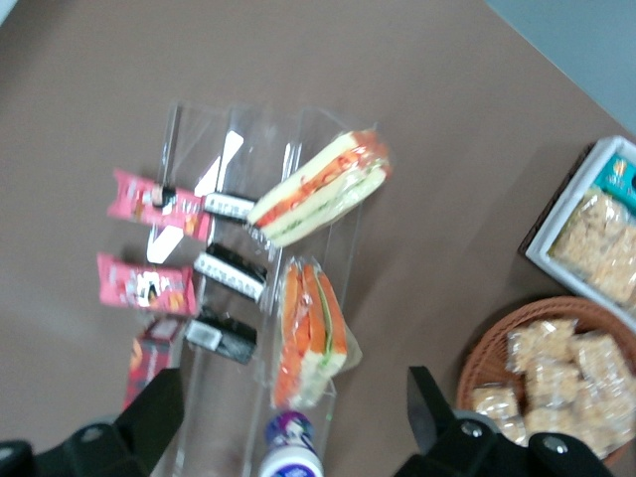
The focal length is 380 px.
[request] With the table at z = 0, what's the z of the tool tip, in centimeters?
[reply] 38.9 cm
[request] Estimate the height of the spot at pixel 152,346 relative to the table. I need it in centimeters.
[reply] 11.1 cm
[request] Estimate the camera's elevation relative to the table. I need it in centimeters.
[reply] 53.8 cm
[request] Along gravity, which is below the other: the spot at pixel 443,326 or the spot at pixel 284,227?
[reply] The spot at pixel 443,326
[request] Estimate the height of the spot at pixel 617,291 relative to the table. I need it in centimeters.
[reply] 6.4 cm
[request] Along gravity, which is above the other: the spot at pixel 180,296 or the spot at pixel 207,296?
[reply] The spot at pixel 180,296
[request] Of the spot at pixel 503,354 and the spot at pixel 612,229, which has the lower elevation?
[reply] The spot at pixel 503,354
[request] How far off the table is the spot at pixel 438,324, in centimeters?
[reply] 0.0 cm
